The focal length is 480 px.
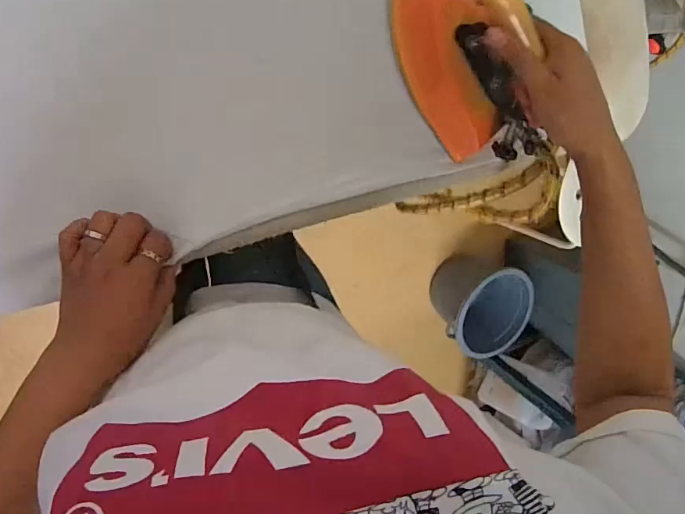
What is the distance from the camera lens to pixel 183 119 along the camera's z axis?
0.354 meters

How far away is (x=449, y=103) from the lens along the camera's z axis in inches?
16.60

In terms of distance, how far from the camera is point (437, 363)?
1638 millimetres

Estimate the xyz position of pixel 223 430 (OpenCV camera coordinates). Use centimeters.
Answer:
(-5.4, 8.3, 21.2)

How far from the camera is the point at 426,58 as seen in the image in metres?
0.397

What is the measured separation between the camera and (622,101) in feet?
1.751

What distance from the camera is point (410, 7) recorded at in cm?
37.6

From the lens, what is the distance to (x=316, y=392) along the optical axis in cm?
23.8

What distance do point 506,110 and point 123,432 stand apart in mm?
409

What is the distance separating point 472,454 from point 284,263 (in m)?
0.461

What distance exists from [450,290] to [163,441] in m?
1.343

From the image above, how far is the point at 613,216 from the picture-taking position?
1.055 feet

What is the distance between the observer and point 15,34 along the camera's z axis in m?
0.279

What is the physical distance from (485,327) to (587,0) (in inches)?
42.08

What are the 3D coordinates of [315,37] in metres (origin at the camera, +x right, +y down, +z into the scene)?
(-0.019, -0.183, 0.371)

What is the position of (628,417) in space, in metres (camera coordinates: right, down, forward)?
(0.195, 0.111, 0.269)
